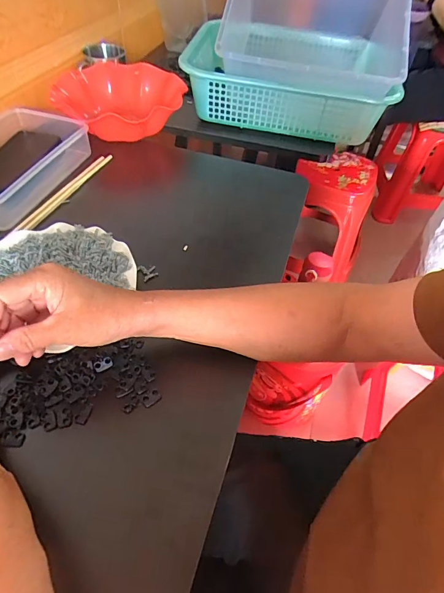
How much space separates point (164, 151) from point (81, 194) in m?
0.18

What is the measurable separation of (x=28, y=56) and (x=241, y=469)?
2.537 feet

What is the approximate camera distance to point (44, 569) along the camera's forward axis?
0.23 meters

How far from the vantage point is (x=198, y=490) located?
0.31 meters

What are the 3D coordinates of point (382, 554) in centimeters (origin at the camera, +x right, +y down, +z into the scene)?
(11.8, 18.9, 27.5)

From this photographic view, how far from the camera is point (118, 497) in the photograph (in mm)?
307

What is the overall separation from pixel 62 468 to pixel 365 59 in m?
0.89

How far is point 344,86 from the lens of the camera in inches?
23.15

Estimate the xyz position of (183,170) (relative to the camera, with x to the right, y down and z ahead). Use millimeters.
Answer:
(-67, -220, 655)

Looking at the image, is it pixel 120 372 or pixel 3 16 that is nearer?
pixel 120 372

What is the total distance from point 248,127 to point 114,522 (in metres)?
0.66

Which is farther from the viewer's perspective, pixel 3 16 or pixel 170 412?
pixel 3 16

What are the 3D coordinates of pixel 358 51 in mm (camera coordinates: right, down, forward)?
(277, -495, 757)

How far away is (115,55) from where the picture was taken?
772 mm

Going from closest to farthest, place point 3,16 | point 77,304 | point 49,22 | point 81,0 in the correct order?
point 77,304 < point 3,16 < point 49,22 < point 81,0

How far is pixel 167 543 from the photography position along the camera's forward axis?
294 mm

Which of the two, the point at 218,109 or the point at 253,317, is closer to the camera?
the point at 253,317

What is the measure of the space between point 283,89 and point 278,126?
0.08 metres

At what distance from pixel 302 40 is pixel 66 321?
75.5 cm

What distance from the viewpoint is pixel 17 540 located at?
22.8cm

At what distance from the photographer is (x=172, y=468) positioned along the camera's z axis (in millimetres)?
320

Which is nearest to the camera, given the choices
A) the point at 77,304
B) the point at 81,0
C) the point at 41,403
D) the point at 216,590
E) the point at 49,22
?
the point at 77,304

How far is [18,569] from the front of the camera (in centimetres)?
21.8
